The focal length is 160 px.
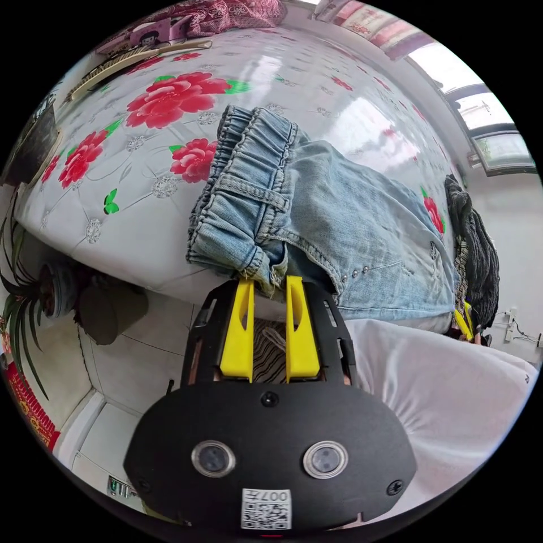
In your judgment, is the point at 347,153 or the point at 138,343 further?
the point at 138,343

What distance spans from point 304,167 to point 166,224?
0.158m

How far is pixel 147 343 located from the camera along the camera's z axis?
768 mm

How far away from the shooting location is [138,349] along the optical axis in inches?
29.29

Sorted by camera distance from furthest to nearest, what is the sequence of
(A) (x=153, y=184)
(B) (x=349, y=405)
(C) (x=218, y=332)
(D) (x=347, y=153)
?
(D) (x=347, y=153), (A) (x=153, y=184), (C) (x=218, y=332), (B) (x=349, y=405)

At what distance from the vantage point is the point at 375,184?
20.2cm

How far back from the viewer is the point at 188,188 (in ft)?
0.494

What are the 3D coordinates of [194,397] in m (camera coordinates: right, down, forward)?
(-0.029, 0.045, 0.043)

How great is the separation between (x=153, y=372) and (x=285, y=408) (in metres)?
1.233

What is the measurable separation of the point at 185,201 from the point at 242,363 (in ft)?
0.563

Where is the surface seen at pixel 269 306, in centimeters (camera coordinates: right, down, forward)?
(-0.5, 3.7, 18.7)

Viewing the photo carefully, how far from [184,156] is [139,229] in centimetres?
10.6

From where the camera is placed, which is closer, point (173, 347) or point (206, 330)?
point (206, 330)

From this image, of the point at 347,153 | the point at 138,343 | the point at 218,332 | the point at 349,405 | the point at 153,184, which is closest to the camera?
the point at 349,405

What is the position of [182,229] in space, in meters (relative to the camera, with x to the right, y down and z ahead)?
(-0.099, -0.049, 0.151)

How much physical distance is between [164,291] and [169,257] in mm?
46

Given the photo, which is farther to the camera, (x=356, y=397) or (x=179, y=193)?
(x=179, y=193)

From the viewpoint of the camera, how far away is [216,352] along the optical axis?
0.066 m

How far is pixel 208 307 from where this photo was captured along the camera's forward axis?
0.089m

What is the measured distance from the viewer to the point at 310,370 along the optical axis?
0.201ft

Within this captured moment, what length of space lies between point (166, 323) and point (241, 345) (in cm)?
103.4

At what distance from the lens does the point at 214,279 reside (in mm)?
167

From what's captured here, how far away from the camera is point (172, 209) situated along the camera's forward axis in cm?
14.6
